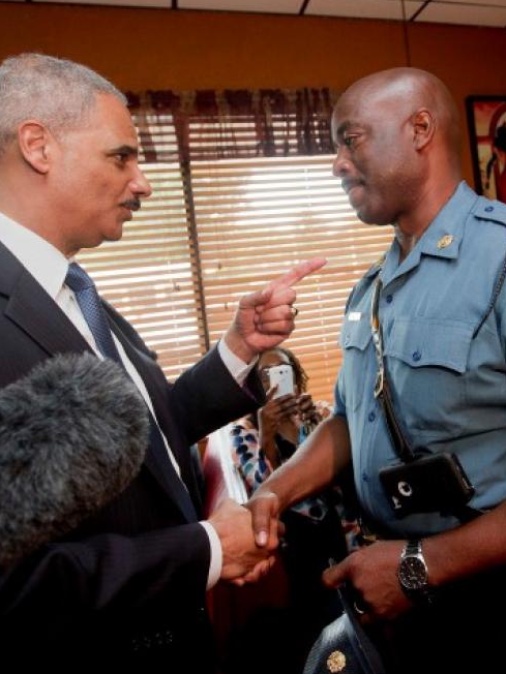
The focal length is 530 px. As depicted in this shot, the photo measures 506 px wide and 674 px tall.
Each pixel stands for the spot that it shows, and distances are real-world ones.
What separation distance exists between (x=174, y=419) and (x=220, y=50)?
2.63m

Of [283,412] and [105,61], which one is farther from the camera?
[105,61]

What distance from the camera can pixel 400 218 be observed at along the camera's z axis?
4.53 feet

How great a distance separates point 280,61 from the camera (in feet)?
10.8

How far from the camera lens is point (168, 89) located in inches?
122

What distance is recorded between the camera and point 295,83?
131 inches

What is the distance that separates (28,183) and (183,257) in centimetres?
213

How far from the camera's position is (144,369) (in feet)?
4.43

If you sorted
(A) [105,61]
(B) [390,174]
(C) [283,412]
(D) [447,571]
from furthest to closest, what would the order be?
1. (A) [105,61]
2. (C) [283,412]
3. (B) [390,174]
4. (D) [447,571]

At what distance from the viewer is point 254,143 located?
319cm

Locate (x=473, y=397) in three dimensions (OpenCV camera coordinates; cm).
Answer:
(46, 13, 110)

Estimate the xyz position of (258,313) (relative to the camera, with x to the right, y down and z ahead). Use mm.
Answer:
(14, -61, 1400)

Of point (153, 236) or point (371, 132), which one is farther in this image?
point (153, 236)

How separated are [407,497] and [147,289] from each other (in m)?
2.34

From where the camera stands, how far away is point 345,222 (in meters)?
3.48

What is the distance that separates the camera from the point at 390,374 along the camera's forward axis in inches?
48.5

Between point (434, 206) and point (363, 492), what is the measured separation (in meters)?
0.72

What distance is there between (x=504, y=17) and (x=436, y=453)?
3634 mm

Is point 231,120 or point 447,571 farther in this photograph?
point 231,120

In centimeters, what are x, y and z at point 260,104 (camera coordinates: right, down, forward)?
(4, -140, 320)

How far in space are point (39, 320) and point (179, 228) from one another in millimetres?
2351

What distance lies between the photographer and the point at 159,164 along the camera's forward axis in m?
3.14

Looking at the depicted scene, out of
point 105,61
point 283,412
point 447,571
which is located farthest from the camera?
point 105,61
